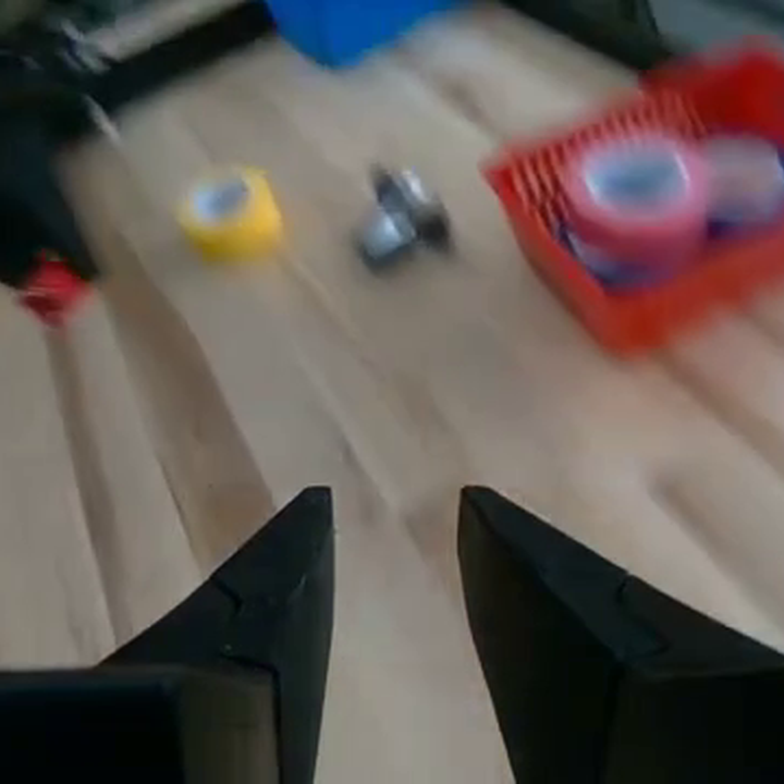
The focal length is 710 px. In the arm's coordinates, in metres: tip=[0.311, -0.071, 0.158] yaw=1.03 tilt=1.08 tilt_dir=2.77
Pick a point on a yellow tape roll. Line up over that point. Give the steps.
Yellow tape roll: at (227, 212)
Going straight down, the gripper lands at: (519, 762)
Error right in the image ≈ -0.122 m
Error up in the image ≈ 0.307 m
Image right, in the arm's axes = (cos(yaw), sin(yaw)) = (cos(1.03), sin(1.03)) = (0.515, 0.857)
Image up, in the arm's axes = (-sin(yaw), cos(yaw)) = (-0.857, 0.515)
Move = error right × image right + error up × image up = -0.122 × (0.515, 0.857) + 0.307 × (-0.857, 0.515) = (-0.326, 0.054) m
New position = tip + move = (0.311, -0.071) + (-0.326, 0.054) = (-0.015, -0.017) m
Distance to move = √((-0.326)² + 0.054²) = 0.330 m
Lined up already (within 0.02 m)? 0.330 ≥ 0.02, so no
